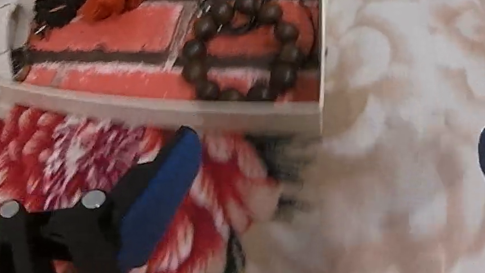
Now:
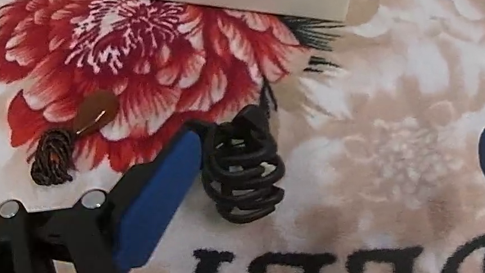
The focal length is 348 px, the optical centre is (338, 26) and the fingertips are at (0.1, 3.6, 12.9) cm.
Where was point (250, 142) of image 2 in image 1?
out of view
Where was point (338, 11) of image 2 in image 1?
[312, 127]
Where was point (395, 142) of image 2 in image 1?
out of view
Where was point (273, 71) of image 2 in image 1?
[239, 219]
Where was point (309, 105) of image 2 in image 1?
[278, 262]
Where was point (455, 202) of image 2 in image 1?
out of view
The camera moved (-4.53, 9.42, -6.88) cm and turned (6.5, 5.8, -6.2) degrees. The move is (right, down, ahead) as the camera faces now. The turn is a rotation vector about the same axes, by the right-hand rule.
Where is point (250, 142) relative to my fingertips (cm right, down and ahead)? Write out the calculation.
Same point in image 1: out of view, so can't triangulate
Depth ≈ 13.6 cm
Right of the camera ≈ -3.7 cm
Down from the camera ≈ 4.9 cm
From the fingertips = (right, down, depth) − fingertips = (-3.7, 4.9, 13.6) − (0.1, 3.6, 12.9) = (-3.8, 1.3, 0.7) cm
Would the fingertips close on that exact spot? maybe
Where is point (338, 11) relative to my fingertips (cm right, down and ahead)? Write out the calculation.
Same point in image 1: (312, 127)
Lens distortion: small
Corrected for the turn = (312, 127) rotated by (-6.5, -5.8, 6.2) degrees = (261, 168)
Shift in y = 168 − 11 = 157 px
Pixels from centre = 168 − 26 = 142 px
Depth = (focal length × move down − pixels from centre × move ahead) ÷ shift = (348 × 9.42 − 142 × (-6.88)) ÷ 157 = (3278.16 − (-976.96)) ÷ 157 = 4255.12 ÷ 157 = 27.1 cm
Right of the camera = (x − centre x) × depth ÷ focal length = (338 − 338) × 27.1 ÷ 348 = 0.0 cm
Down from the camera = (y − centre y) × depth ÷ focal length = (11 − 26) × 27.1 ÷ 348 = -1.2 cm
From the fingertips = (right, down, depth) − fingertips = (0.0, -1.2, 27.1) − (0.1, 3.6, 12.9) = (-0.1, -4.8, 14.2) cm
Would the fingertips close on that exact spot? no
